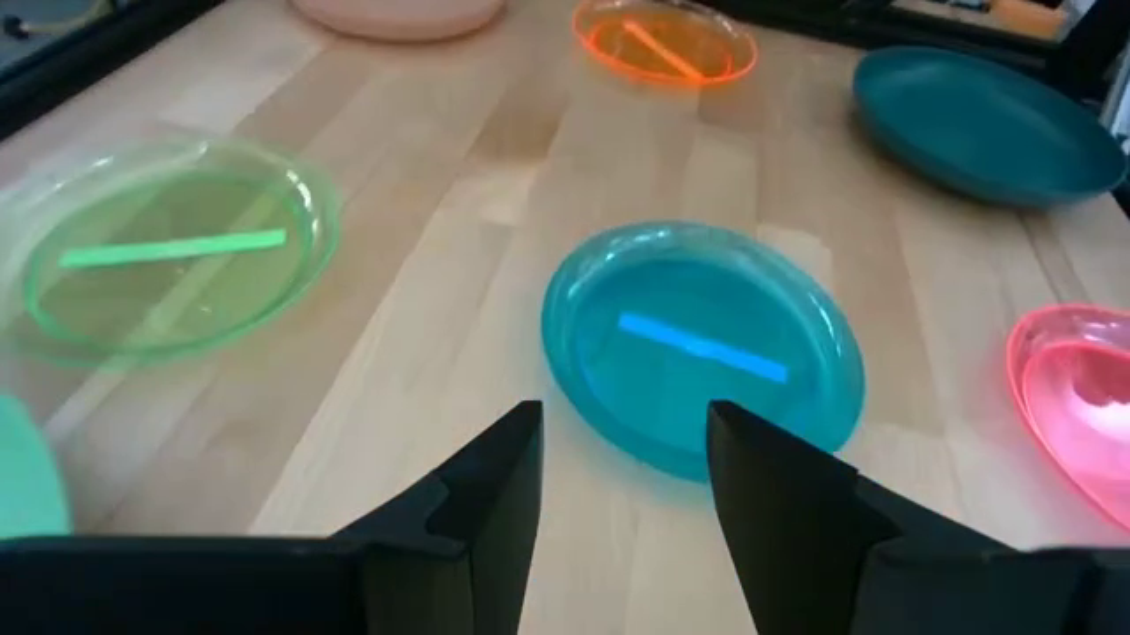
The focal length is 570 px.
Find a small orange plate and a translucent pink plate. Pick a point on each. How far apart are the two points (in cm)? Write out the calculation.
Small orange plate: pixel (664, 41), depth ≈ 50.3 cm
Translucent pink plate: pixel (1069, 341), depth ≈ 32.6 cm
Difference across the image ≈ 33.0 cm
Depth difference = 50.3 - 32.6 = 17.7 cm
Straight-line distance = √(difference across the image² + depth difference²) = √(33.0² + 17.7²) = 37.4 cm
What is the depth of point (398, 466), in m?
0.242
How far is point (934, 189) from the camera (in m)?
0.413
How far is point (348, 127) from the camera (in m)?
0.369
